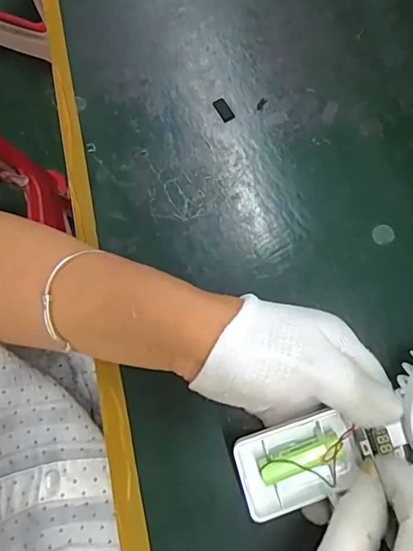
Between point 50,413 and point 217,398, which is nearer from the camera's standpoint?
point 217,398

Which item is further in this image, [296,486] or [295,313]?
[296,486]

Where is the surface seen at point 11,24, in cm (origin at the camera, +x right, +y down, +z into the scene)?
(-47.4, -62.0, 102.7)

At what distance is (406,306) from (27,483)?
0.29 meters

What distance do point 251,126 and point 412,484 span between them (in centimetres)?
26.8

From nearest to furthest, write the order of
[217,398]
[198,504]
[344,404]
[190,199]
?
1. [344,404]
2. [217,398]
3. [198,504]
4. [190,199]

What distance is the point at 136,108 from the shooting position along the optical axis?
0.38 metres

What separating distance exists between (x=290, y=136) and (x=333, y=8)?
0.472ft

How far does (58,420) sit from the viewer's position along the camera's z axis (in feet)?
1.22

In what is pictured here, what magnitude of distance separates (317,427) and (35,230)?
8.85 inches

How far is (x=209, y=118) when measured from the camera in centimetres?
36.8

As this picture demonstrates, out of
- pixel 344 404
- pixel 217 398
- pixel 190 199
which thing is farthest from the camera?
pixel 190 199

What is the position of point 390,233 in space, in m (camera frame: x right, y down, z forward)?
(0.141, -0.036, 0.332)

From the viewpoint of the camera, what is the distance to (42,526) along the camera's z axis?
0.37 meters

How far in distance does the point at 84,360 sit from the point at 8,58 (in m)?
1.02

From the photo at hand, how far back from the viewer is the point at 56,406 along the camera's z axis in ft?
1.20

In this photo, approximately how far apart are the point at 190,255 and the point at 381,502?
0.19 meters

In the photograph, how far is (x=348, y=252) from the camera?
0.33m

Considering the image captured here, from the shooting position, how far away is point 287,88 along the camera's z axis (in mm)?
365

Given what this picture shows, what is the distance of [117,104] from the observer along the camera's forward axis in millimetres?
380

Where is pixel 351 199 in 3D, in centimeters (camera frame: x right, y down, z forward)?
(11.5, -6.3, 34.0)

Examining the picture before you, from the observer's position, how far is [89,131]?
0.38m

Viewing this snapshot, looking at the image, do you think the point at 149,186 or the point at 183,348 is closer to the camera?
the point at 183,348
